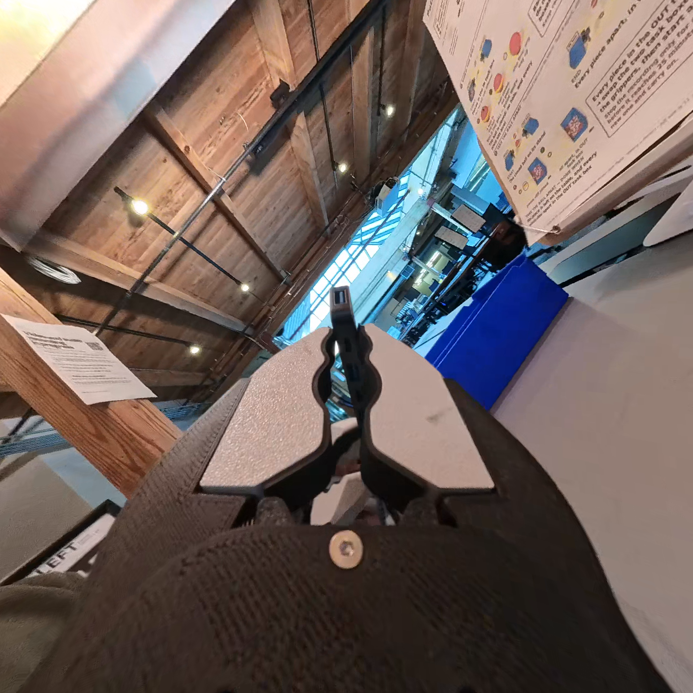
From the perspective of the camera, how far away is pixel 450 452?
0.071m

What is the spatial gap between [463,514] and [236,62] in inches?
143.81

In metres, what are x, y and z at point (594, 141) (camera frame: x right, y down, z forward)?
(0.249, -0.206, 0.292)

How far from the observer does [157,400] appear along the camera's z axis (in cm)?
477.4

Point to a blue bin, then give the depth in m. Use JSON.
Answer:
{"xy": [498, 337], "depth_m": 0.460}

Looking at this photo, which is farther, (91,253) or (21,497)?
(21,497)

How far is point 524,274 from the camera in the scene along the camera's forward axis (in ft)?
1.551

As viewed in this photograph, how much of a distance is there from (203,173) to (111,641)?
331.0 cm

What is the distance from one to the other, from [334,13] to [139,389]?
4.167 meters

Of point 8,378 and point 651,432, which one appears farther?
point 8,378

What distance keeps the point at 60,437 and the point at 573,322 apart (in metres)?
4.120

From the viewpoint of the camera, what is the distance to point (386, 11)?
3.565 metres

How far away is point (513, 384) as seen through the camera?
43.7 cm

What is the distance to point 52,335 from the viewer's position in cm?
101.8

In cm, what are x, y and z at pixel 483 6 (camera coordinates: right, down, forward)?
(16.9, -42.0, 35.9)

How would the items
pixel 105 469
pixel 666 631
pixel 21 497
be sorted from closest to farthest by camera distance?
pixel 666 631 < pixel 105 469 < pixel 21 497

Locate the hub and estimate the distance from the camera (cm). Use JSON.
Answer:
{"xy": [343, 318], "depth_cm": 12.7}

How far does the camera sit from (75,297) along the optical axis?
2.704 meters

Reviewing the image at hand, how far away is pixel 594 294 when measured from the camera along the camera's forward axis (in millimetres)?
408
